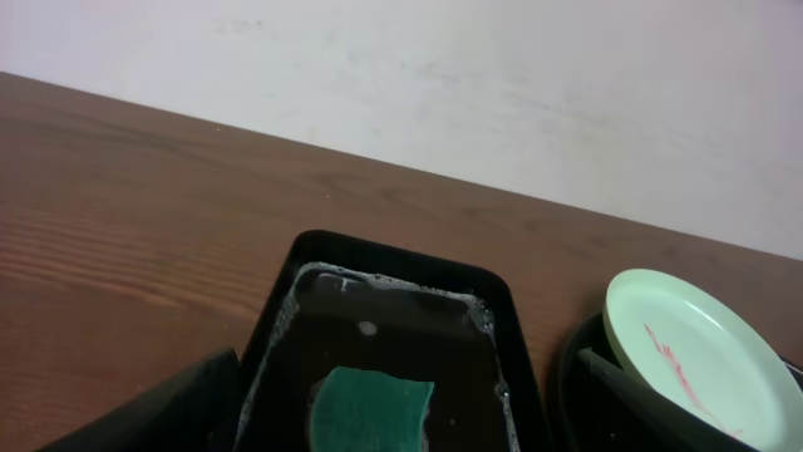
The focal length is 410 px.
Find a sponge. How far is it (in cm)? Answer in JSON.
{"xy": [369, 406], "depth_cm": 25.6}
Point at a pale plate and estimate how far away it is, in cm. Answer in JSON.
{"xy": [686, 347], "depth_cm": 38.3}
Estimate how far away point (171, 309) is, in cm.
28.7
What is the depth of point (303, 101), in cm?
53.6
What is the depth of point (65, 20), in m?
0.47
